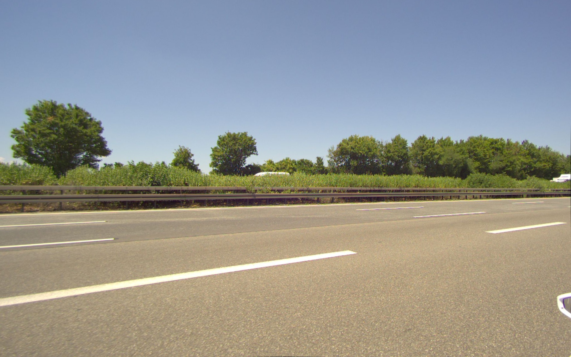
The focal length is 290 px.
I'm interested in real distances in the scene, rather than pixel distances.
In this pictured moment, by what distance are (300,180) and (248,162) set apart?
24.6 metres

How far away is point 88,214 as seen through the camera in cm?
1198

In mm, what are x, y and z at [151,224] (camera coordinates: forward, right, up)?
(9868, -4587, -1407)

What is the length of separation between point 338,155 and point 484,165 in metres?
48.9

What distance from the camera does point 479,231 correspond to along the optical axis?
9269 mm

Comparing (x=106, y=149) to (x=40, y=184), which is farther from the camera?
(x=106, y=149)

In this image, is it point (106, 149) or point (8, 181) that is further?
point (106, 149)

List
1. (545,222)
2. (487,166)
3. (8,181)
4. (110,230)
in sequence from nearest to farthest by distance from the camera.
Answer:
(110,230)
(545,222)
(8,181)
(487,166)

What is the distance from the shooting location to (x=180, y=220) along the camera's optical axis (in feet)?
35.1

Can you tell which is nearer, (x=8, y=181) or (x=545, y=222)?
(x=545, y=222)

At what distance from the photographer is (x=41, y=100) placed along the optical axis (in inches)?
1267

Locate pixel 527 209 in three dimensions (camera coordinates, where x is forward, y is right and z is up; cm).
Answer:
(1698, 1389, -160)

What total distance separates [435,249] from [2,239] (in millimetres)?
10324

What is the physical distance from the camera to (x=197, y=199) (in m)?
18.0

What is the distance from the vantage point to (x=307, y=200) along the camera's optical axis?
2121cm

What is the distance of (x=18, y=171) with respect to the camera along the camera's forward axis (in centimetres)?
1349

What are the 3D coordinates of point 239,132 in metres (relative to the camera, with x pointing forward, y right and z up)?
(41.38, -6.80, 6.58)

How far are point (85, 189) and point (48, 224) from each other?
541cm

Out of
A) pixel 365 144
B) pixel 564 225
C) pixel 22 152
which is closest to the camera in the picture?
pixel 564 225

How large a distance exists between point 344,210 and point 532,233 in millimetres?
7489

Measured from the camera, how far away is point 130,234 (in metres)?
8.02

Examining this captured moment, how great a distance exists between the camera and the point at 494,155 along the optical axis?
254 feet

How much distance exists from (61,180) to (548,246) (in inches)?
797
